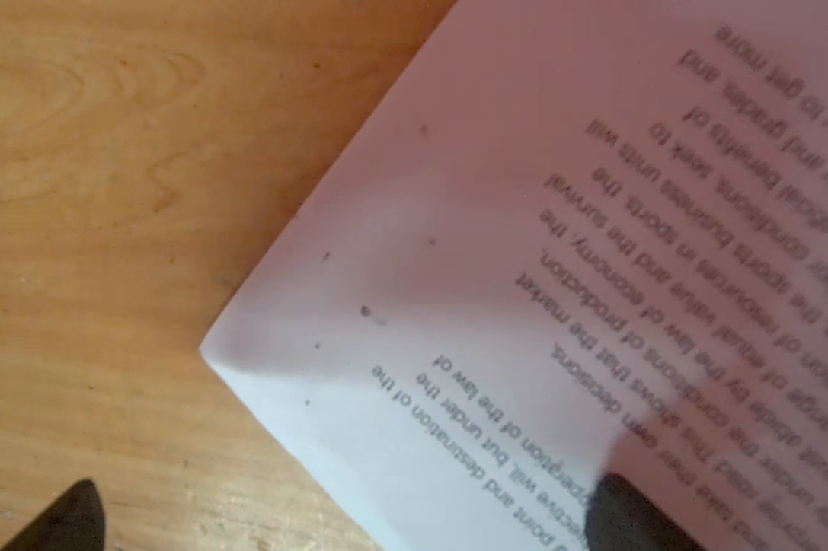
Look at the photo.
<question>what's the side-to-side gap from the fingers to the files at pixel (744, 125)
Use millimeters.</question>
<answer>66 right</answer>
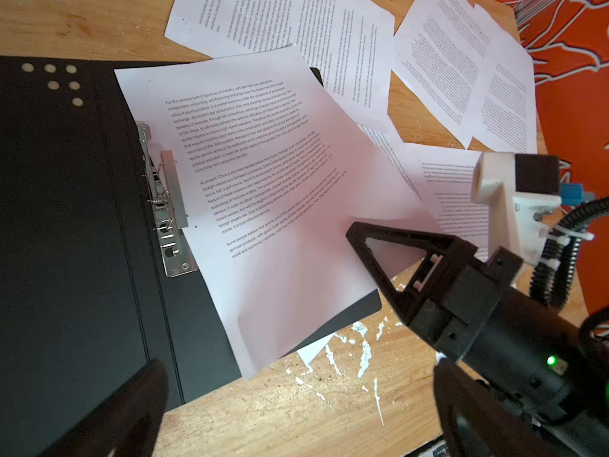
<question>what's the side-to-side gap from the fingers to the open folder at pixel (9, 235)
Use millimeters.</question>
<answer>223 left</answer>
